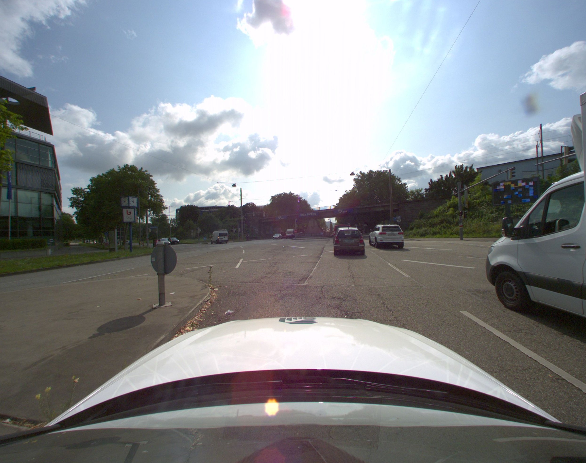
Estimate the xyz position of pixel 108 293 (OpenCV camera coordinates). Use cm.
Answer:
(-486, 160, 606)

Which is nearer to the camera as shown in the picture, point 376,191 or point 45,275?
point 45,275

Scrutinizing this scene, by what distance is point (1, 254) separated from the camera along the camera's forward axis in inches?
607

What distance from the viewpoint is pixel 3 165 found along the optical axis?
45.0ft

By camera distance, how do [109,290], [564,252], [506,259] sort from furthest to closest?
[109,290], [506,259], [564,252]

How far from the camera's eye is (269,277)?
321 inches

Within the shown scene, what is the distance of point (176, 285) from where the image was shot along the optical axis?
669cm

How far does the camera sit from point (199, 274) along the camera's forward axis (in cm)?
906

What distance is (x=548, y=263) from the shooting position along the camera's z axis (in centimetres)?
311

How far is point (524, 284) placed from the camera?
3698 millimetres

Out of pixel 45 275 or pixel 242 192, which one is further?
pixel 242 192

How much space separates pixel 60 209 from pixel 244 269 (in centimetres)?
5295

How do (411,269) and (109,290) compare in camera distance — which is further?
(411,269)

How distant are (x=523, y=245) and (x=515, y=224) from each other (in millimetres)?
393

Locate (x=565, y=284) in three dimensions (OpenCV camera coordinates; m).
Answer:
(3.47, 0.67, 2.90)

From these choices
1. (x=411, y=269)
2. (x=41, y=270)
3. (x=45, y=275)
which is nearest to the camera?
(x=411, y=269)

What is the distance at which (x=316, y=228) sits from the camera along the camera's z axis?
5969 cm

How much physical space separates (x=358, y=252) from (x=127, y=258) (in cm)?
1764

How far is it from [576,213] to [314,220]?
57.0 meters

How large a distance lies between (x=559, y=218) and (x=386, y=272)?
19.0ft

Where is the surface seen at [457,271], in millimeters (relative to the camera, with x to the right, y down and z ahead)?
(5960, 1432, 8260)

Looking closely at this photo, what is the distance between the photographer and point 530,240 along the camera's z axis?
3.61 m

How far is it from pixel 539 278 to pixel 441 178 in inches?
2576
